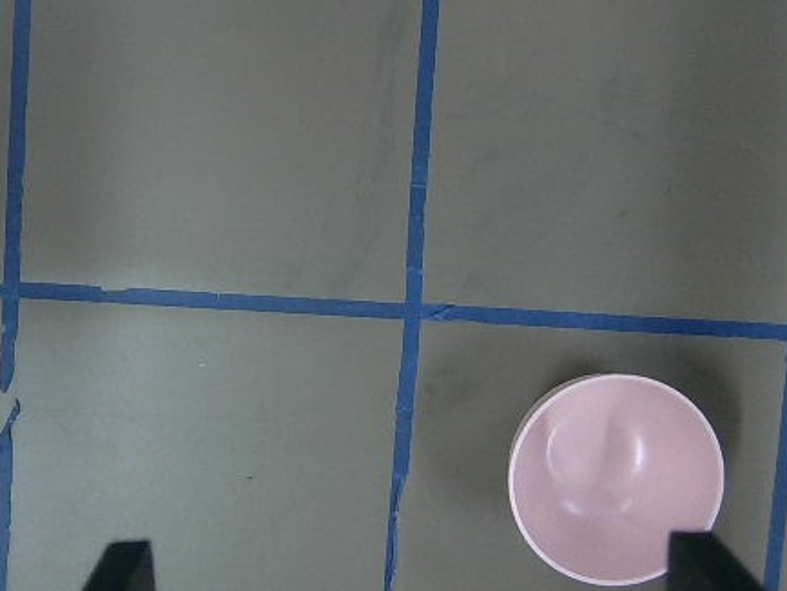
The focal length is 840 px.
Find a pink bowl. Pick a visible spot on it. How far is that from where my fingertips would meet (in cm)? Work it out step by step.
Where the fingertips would meet: pixel (405, 556), depth ≈ 16.0 cm
Pink bowl: pixel (615, 459), depth ≈ 51.7 cm
Forward = object depth - fingertip depth = 51.7 - 16.0 = 35.7 cm
Right of the fingertips ≈ 15.6 cm
Down from the fingertips ≈ 6.9 cm
Straight-line distance = √(forward² + right² + down²) = √(35.7² + 15.6² + 6.9²) = 39.6 cm
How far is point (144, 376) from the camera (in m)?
0.515
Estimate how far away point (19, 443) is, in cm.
51.7
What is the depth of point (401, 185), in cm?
50.8
